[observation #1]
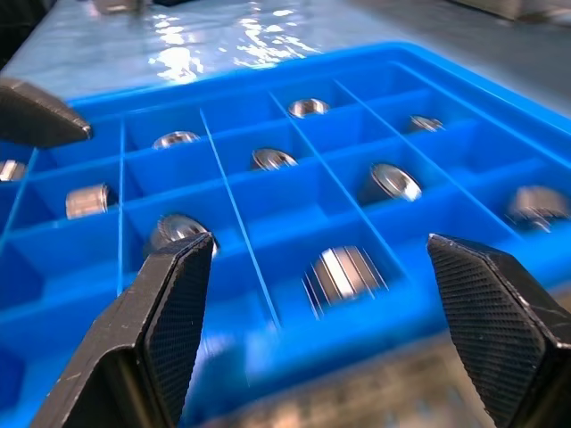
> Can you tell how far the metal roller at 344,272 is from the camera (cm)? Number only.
14.7
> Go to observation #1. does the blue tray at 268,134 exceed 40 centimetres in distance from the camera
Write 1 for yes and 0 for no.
0
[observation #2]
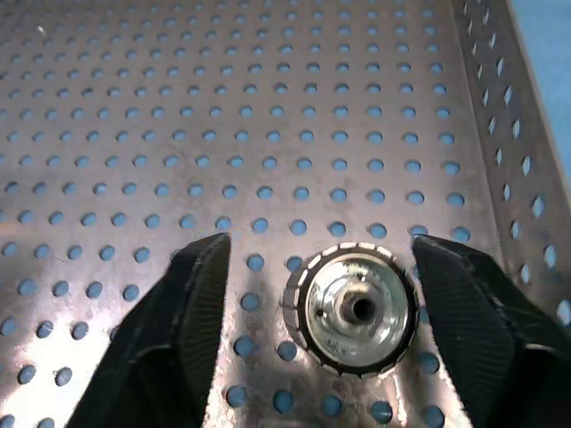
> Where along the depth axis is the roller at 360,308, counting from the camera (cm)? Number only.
12.0
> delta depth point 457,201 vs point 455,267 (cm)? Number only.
6.6
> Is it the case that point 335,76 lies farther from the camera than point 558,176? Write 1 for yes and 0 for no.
1
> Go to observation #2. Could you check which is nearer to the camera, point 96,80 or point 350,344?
point 350,344
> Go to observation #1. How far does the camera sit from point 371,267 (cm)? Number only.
14.7
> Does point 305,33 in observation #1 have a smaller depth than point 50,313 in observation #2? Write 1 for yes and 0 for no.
0
